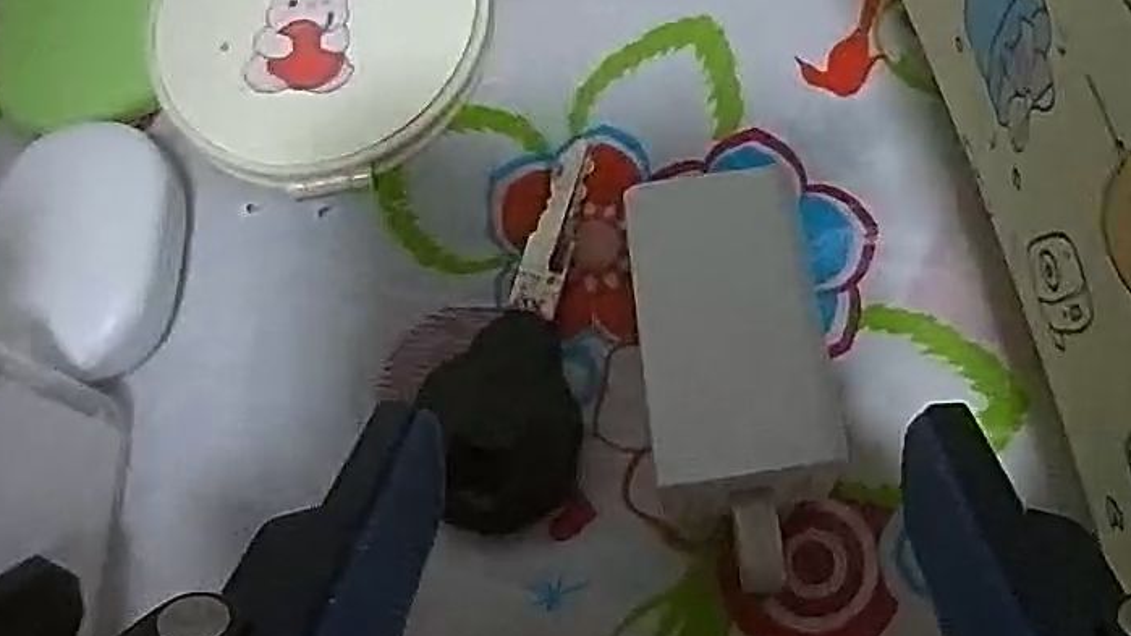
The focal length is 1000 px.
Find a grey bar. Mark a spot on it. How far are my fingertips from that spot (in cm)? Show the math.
Where the fingertips would meet: pixel (678, 447), depth ≈ 12.9 cm
Grey bar: pixel (728, 345), depth ≈ 13.7 cm
Forward = object depth - fingertip depth = 13.7 - 12.9 = 0.8 cm
Right of the fingertips ≈ 0.7 cm
Down from the fingertips ≈ -1.3 cm
Straight-line distance = √(forward² + right² + down²) = √(0.8² + 0.7² + (-1.3)²) = 1.7 cm
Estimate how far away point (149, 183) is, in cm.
17.7
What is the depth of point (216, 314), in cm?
18.1
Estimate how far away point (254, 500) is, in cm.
16.4
